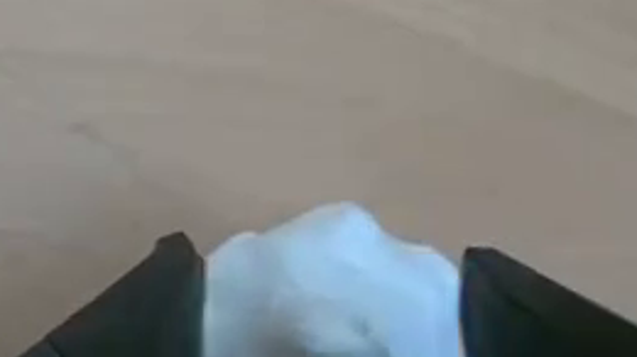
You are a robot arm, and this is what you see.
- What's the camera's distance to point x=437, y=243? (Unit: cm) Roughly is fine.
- In camera coordinates, point x=437, y=243 has a depth of 18 centimeters.
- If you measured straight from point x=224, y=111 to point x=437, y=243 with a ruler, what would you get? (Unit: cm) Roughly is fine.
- A string stretched from point x=224, y=111 to point x=437, y=243 would measure 6 centimeters.
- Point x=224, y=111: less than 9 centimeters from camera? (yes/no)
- no
